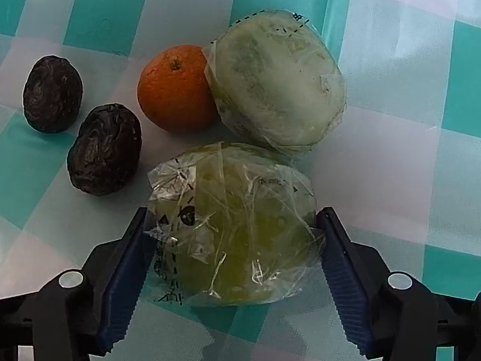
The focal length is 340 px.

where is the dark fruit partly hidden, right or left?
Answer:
left
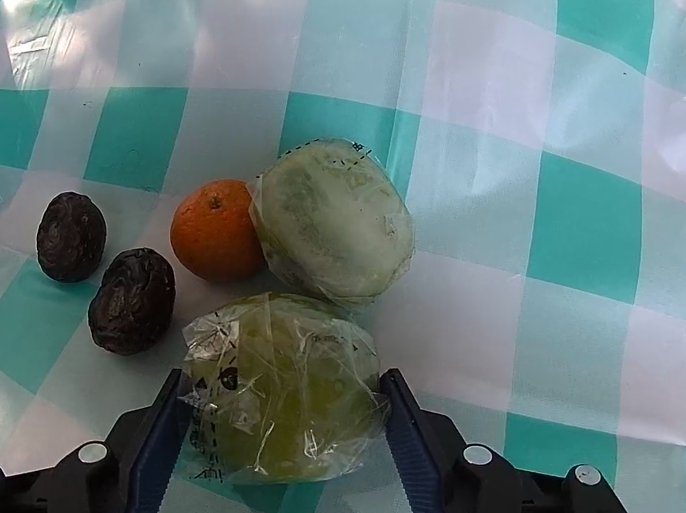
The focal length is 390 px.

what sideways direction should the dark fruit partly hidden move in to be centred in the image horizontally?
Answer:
right
